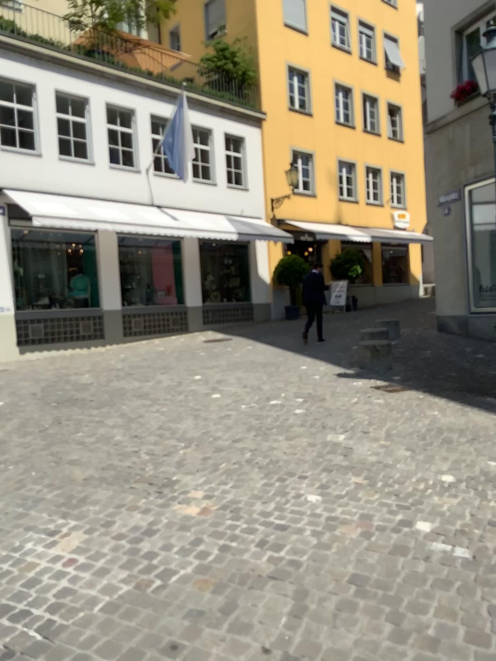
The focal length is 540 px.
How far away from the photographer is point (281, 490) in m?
3.65

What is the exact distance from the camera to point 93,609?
2473 millimetres

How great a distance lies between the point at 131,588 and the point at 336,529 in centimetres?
116

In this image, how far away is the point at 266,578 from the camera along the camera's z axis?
2.63m

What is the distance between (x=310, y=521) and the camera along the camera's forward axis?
3188 millimetres

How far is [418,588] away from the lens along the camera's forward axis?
8.20 ft

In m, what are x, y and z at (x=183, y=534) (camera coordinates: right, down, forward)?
(-0.38, 1.19, 3.13)

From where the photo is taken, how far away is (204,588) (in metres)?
2.57

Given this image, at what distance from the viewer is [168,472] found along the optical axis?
4129 mm

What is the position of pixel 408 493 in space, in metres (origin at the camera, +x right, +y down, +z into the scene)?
(1.03, 1.06, 3.50)

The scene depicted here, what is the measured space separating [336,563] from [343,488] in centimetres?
92

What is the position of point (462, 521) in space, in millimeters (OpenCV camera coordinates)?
(1220, 1104, 3100)

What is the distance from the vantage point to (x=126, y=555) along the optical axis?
2918 millimetres

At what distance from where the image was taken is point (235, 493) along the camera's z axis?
367cm
